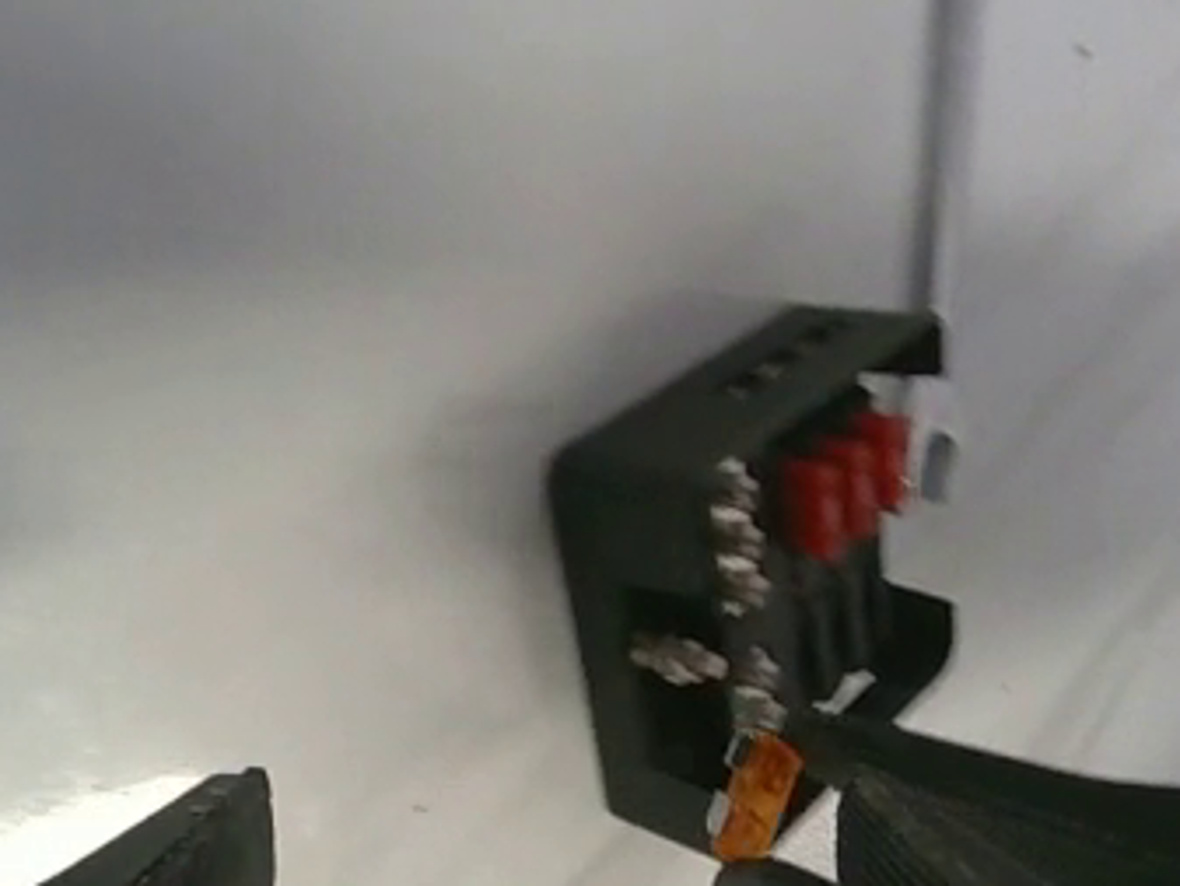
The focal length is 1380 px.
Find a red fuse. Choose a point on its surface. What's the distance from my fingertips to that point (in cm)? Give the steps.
Where the fingertips would meet: pixel (495, 787), depth ~ 15.0 cm
Red fuse: pixel (814, 485), depth ~ 25.2 cm
Ahead = object depth - fingertip depth = 25.2 - 15.0 = 10.2 cm
Right of the fingertips ~ 5.4 cm
Down from the fingertips ~ -4.3 cm
Straight-line distance = sqrt(ahead**2 + right**2 + down**2) = sqrt(10.2**2 + 5.4**2 + (-4.3)**2) = 12.3 cm
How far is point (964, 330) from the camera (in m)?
0.351
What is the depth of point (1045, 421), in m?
0.403
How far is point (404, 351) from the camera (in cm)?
21.5
